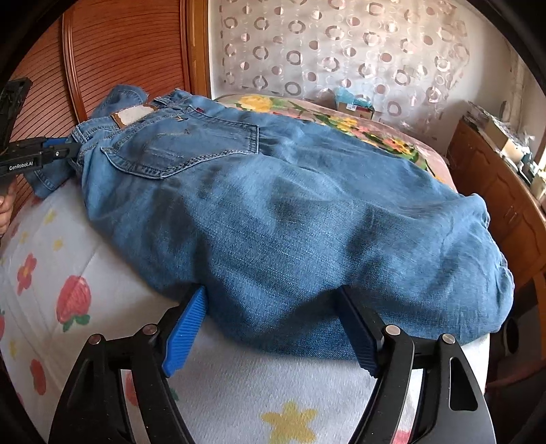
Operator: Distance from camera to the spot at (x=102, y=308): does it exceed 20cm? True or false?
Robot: false
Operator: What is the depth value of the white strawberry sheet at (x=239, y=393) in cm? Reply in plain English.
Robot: The distance between the lens and the white strawberry sheet at (x=239, y=393) is 8.8cm.
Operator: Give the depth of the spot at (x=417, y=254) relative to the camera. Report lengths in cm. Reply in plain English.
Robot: The camera is separated from the spot at (x=417, y=254) by 10.5cm.
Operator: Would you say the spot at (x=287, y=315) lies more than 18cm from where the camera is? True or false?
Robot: false
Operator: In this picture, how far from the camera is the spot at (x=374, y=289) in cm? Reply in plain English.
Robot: By my estimate, the spot at (x=374, y=289) is 10.1cm from the camera.
